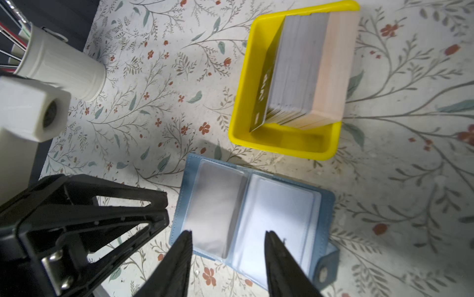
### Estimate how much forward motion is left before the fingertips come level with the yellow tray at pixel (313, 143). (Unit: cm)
Around 9.2 cm.

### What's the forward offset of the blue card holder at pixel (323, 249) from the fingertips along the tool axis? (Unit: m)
Around 0.032 m.

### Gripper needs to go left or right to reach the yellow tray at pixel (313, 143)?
Right.

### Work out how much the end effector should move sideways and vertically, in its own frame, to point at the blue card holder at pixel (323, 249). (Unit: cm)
8.2 cm right, 5.4 cm down.

